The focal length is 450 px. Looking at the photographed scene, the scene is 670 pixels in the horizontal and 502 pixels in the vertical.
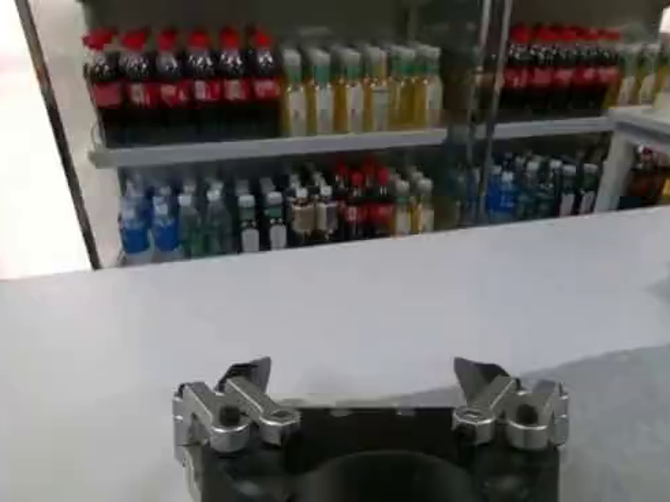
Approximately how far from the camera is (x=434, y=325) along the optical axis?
0.331 metres

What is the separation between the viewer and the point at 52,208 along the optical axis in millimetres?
1670

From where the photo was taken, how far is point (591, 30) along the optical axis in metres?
1.347

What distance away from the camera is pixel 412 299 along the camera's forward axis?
36.1 cm

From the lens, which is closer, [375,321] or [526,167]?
[375,321]

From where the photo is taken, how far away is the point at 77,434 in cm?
24.4

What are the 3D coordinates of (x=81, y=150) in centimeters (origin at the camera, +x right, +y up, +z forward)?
(-56.8, 22.4, 100.8)

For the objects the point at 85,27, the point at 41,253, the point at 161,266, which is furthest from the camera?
the point at 41,253

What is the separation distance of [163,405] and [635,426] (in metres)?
0.268

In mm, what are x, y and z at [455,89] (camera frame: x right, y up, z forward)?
(310, 416, 1162)

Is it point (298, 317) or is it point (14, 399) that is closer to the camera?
point (14, 399)

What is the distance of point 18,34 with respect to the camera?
142.3 cm

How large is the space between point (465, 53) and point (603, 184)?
537 millimetres

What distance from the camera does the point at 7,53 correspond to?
4.714 feet

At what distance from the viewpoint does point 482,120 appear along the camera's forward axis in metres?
1.125

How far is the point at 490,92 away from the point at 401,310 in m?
0.903

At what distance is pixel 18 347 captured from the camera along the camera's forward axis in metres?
0.310

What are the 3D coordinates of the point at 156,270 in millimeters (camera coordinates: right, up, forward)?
(-161, -18, 407)

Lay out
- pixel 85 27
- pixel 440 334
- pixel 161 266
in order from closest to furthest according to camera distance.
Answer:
pixel 440 334 < pixel 161 266 < pixel 85 27

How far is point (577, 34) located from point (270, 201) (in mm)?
1012

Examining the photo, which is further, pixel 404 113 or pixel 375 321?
pixel 404 113

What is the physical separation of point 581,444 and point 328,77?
1038mm

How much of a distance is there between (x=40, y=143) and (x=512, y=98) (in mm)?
1560
